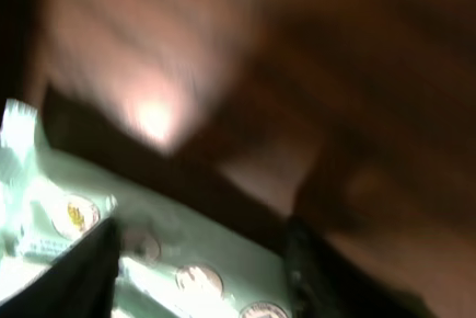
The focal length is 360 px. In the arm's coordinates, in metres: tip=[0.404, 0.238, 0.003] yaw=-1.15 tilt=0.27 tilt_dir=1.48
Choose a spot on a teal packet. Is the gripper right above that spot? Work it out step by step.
Teal packet: pixel (196, 272)
Spot straight below the gripper: (198, 239)
Gap right in the picture ~ 0.001 m
Gap up in the picture ~ -0.008 m
Picture right, in the arm's axes = (cos(yaw), sin(yaw)) = (cos(-1.15), sin(-1.15)) = (0.408, -0.913)
Picture up, in the arm's axes = (-sin(yaw), cos(yaw)) = (0.913, 0.408)
Move = gap right * picture right + gap up * picture up = 0.001 * (0.408, -0.913) + (-0.008) * (0.913, 0.408) = (-0.007, -0.004) m
New position = tip + move = (0.404, 0.238) + (-0.007, -0.004) = (0.397, 0.234) m
Length of the move = sqrt((-0.007)**2 + (-0.004)**2) = 0.008 m
Lined up (within 0.02 m)? 0.008 < 0.02, so yes
